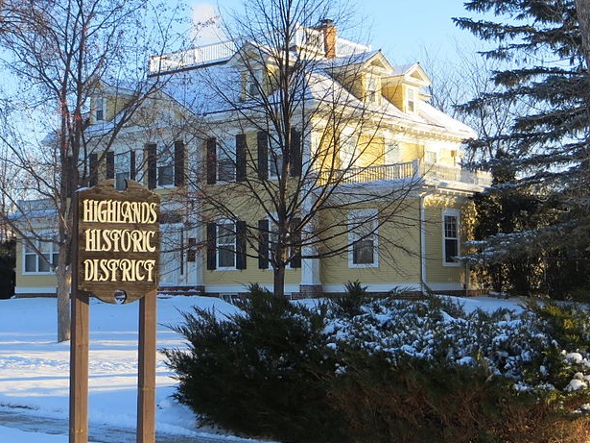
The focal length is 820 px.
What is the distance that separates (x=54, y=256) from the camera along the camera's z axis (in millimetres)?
40507

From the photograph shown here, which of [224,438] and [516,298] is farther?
[516,298]

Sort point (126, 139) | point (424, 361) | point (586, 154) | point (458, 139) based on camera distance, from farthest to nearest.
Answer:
point (458, 139) > point (126, 139) > point (586, 154) > point (424, 361)

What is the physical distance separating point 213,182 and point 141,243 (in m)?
14.1

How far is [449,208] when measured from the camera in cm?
3140

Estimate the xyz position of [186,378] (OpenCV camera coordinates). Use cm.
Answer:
(-135, 195, 1027)

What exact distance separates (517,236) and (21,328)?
55.5 feet

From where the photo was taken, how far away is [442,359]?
8.30 metres

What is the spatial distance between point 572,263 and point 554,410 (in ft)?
81.0

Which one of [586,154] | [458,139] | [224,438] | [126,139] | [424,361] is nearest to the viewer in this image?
[424,361]

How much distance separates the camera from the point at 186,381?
10.2 metres

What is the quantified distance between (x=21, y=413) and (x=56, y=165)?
908cm

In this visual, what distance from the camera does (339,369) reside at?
883 centimetres

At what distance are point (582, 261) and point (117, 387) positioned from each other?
22.9 meters

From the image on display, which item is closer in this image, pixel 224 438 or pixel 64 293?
pixel 224 438

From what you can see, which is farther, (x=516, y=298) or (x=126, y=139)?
(x=516, y=298)

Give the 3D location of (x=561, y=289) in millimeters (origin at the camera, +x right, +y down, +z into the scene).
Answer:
(10142, 2590, 31590)

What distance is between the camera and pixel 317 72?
19089 mm

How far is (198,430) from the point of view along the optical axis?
10297mm

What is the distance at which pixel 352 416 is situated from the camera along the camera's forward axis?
8955mm

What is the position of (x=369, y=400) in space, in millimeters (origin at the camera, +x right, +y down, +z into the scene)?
(792, 1889, 8761)

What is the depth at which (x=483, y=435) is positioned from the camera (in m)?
8.14

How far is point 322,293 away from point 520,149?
32.0ft
